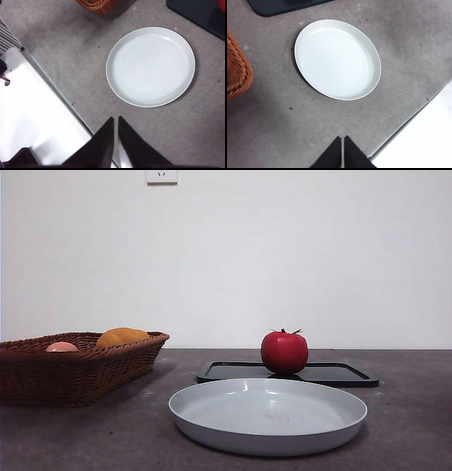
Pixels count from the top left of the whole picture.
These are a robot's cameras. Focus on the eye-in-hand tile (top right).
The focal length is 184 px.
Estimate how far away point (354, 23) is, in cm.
45.2
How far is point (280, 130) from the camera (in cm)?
30.5
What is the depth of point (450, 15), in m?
0.626
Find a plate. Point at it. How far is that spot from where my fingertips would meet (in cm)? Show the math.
Where the fingertips would meet: at (344, 141), depth ≈ 12.3 cm
Plate: at (307, 36), depth ≈ 38.1 cm
Forward = object depth - fingertip depth = 38.1 - 12.3 = 25.8 cm
Right of the fingertips ≈ -7.3 cm
Down from the fingertips ≈ -15.5 cm
Straight-line distance = sqrt(forward^2 + right^2 + down^2) = sqrt(25.8^2 + (-7.3)^2 + (-15.5)^2) = 31.0 cm
